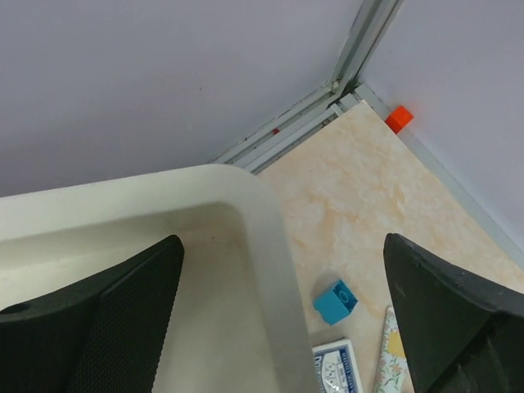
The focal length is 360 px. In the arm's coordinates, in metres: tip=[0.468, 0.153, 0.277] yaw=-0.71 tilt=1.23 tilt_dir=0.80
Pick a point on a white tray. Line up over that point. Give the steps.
White tray: at (93, 205)
Spot straight below the gripper: (282, 242)
Error right in the picture ≈ -0.069 m
Error up in the picture ≈ 0.005 m
Picture right, in the arm's axes = (cos(yaw), sin(yaw)) = (cos(-0.71), sin(-0.71)) = (0.758, -0.652)
Picture up, in the arm's axes = (-sin(yaw), cos(yaw)) = (0.652, 0.758)
Move = error right · picture right + error up · picture up = -0.069 · (0.758, -0.652) + 0.005 · (0.652, 0.758) = (-0.049, 0.049) m
Target = tip + move = (0.468, 0.153) + (-0.049, 0.049) = (0.419, 0.202) m
Length of the move = √((-0.049)² + 0.049²) = 0.069 m
Lined up already (within 0.02 m)? 0.069 ≥ 0.02, so no
